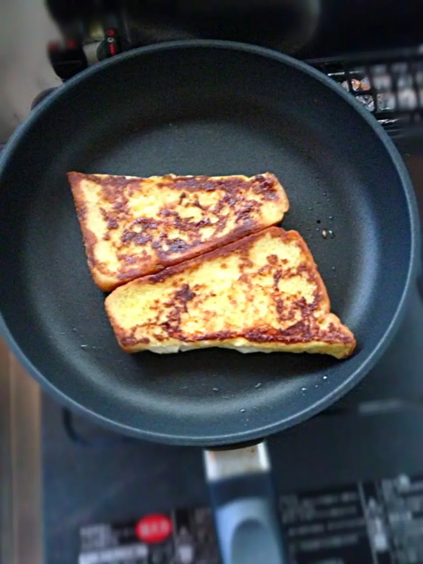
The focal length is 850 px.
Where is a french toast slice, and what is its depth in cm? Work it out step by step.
Location: (232, 302)
Edges: (107, 308), (327, 296)
Apparent span = √((327 − 107)² + (308 − 296)²) = 220 px
Physical span ≈ 13.0 cm
Depth = focal length × physical span ÷ apparent span = 850 × 13.0 ÷ 220 = 50.2 cm
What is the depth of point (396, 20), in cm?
53.7
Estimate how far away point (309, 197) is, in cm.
53.1
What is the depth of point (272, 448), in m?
0.50
